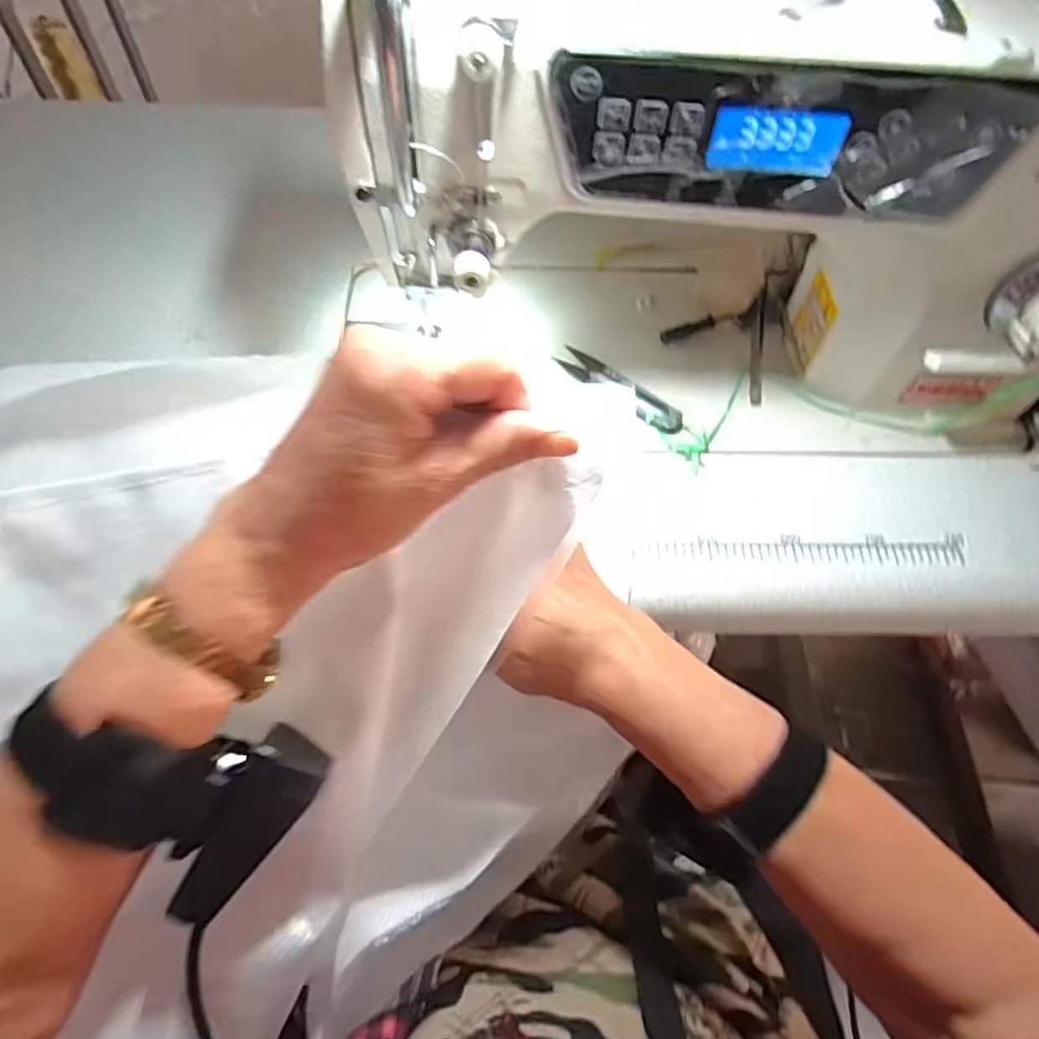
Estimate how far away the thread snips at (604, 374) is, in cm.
43.6
